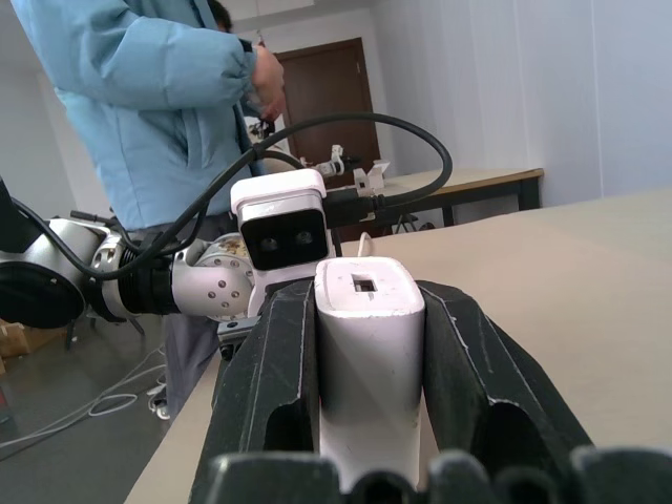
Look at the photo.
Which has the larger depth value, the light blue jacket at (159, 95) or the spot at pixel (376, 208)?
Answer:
The light blue jacket at (159, 95).
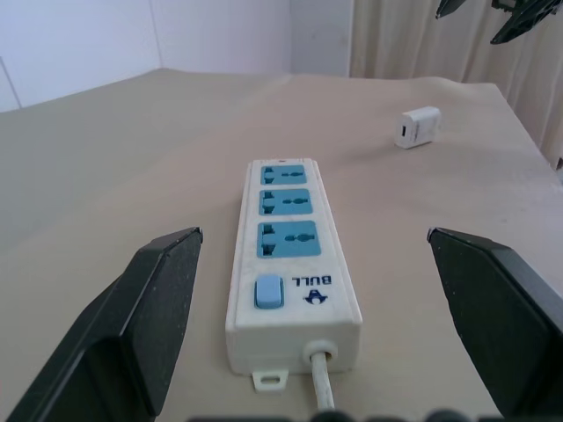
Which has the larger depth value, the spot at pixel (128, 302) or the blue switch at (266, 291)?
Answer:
The blue switch at (266, 291).
